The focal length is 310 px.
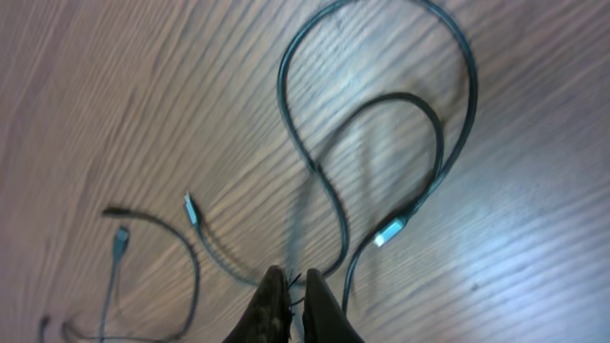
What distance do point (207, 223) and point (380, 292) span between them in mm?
172

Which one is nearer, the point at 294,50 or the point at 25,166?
the point at 294,50

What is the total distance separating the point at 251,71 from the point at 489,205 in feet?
0.648

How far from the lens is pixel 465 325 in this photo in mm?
252

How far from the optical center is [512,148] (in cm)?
19.8

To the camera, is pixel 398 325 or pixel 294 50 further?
pixel 398 325

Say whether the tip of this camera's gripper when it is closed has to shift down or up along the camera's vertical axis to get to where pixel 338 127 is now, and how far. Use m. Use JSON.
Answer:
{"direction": "up", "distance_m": 0.067}

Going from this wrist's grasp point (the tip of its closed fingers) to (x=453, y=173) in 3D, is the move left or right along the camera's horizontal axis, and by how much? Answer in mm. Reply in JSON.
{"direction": "right", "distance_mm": 105}

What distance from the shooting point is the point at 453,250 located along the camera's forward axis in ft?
0.766

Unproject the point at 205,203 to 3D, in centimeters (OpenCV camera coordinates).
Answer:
(-9.2, 3.2, 29.3)

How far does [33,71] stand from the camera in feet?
0.997

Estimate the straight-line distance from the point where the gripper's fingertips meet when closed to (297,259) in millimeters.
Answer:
193

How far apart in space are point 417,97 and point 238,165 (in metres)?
0.152

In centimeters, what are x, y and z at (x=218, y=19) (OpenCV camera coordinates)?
(-6.2, -11.2, 22.8)

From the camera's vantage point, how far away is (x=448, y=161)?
213 millimetres

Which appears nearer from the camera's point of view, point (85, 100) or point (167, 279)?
point (85, 100)

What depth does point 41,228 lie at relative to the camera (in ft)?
1.286

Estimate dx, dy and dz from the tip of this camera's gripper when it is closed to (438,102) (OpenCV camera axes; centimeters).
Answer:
(9.0, -7.9, 10.7)

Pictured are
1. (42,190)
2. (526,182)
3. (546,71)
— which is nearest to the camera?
(546,71)

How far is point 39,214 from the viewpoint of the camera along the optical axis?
38.2 centimetres

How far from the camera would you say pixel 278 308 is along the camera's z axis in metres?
0.078

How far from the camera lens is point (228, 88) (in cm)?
24.5

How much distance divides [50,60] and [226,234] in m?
0.237

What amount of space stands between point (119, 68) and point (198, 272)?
21.4 cm

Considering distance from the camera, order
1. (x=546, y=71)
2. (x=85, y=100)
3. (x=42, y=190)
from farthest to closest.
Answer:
(x=42, y=190) → (x=85, y=100) → (x=546, y=71)

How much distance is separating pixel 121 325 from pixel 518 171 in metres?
0.485

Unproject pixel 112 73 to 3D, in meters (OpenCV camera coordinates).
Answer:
(-0.170, -0.086, 0.275)
